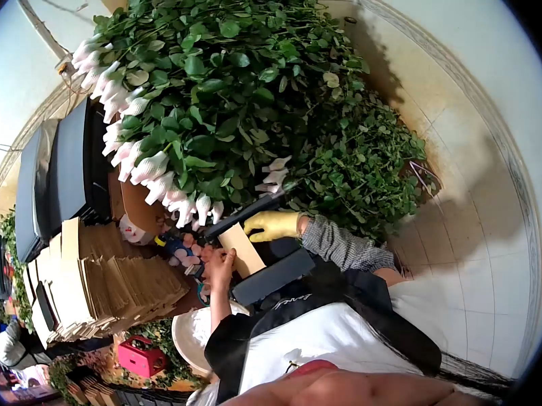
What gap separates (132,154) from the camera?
34.1 cm

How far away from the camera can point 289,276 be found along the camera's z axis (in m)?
0.51

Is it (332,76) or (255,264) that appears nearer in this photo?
(332,76)

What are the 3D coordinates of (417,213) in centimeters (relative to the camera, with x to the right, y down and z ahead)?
(99.2, 7.4, 115.0)

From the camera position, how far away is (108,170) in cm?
55.2

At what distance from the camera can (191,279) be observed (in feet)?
2.27

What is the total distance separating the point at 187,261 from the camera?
68.1 cm

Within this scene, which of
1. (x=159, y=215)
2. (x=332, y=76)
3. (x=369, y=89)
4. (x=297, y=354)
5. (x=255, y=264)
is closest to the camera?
(x=297, y=354)

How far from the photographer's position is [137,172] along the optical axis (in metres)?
0.32

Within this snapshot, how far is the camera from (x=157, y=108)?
1.120 ft

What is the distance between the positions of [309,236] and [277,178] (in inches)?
10.62

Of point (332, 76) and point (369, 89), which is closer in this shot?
point (332, 76)

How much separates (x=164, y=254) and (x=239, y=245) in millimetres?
347

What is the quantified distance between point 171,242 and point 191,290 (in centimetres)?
19.6

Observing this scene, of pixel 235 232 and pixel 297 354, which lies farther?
pixel 235 232

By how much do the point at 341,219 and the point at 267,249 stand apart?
24.6cm

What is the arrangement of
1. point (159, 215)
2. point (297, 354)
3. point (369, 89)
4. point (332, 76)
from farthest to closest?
point (369, 89)
point (159, 215)
point (332, 76)
point (297, 354)

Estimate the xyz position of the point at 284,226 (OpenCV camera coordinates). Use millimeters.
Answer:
(31, 53, 475)

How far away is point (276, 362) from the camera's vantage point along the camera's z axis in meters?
0.22

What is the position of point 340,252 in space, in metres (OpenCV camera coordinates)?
(0.155, 0.110, 0.435)

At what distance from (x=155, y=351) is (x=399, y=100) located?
236.7 centimetres

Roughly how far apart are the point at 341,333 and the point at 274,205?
0.42 meters

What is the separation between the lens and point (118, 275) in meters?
0.39
